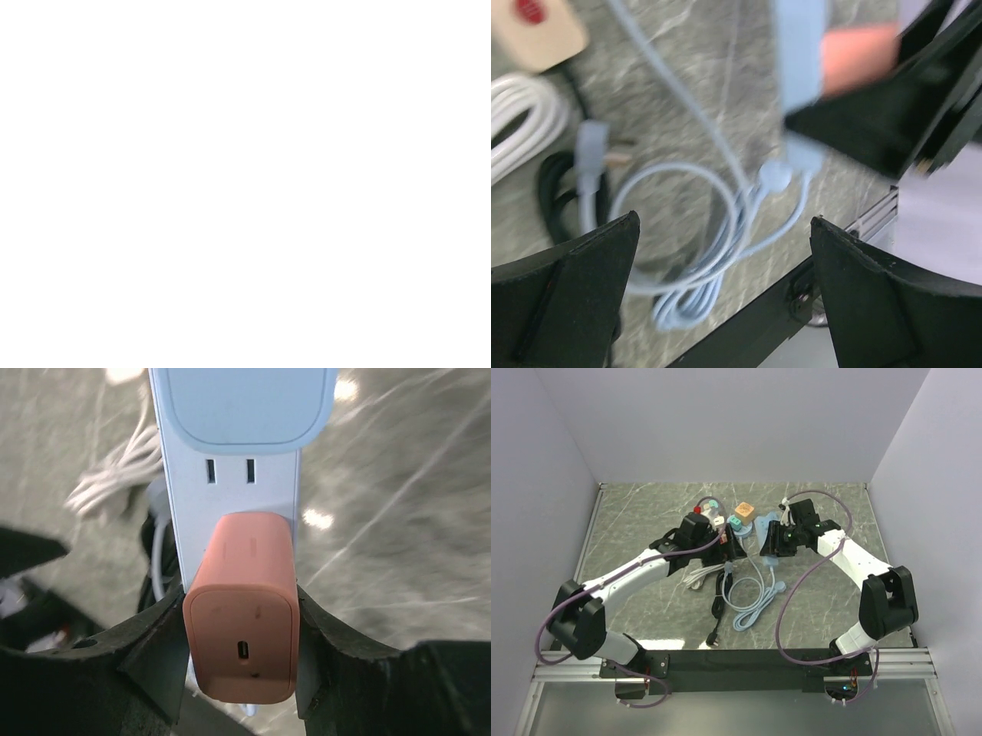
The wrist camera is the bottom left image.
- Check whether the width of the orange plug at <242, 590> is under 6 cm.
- Yes.
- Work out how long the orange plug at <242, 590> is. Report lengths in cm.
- That's around 6.4 cm.
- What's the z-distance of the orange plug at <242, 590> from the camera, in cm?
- 7.8 cm.
